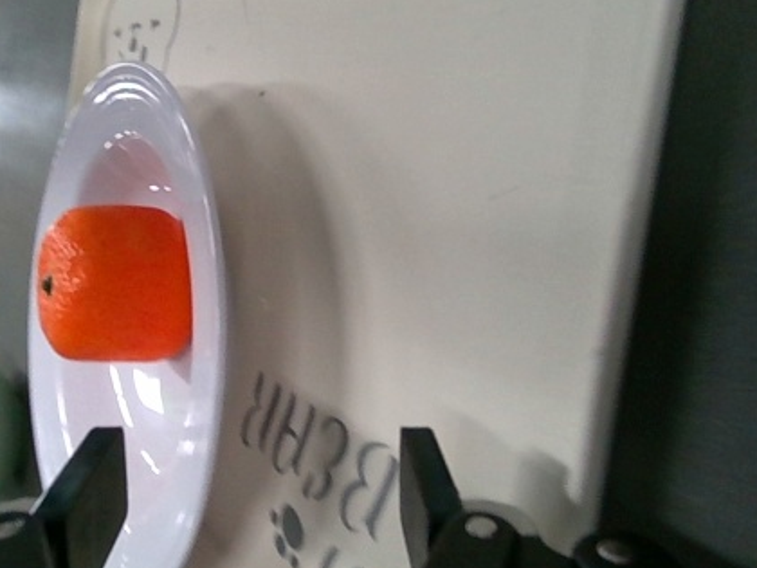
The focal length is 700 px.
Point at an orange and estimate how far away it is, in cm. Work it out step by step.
Position in the image: (116, 284)
Opposite edges: (115, 206), (115, 361)
Size in pixels = 361 - 206 = 155 px
Actual size ≈ 6.1 cm
Distance = focal length * actual size / size in pixels = 700 * 6.1 / 155 = 27.5 cm
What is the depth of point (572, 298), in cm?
15.0
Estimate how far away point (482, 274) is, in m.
0.172
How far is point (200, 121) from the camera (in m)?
0.307
